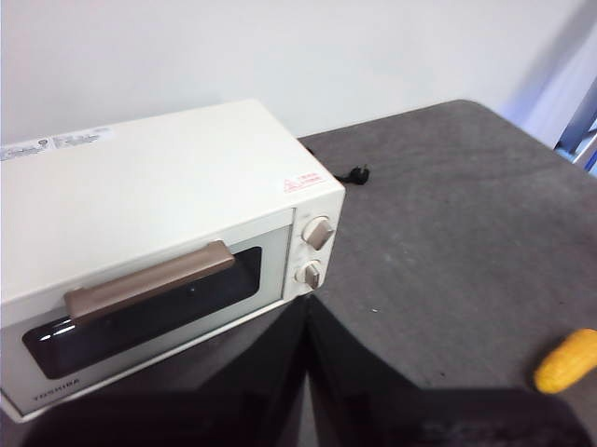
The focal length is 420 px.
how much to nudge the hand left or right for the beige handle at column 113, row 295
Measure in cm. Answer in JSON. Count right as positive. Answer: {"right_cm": -15.2}
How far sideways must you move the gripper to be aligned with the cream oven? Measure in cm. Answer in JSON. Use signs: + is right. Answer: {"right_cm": -13.1}
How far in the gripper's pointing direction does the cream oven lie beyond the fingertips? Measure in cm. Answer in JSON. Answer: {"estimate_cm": 23.1}
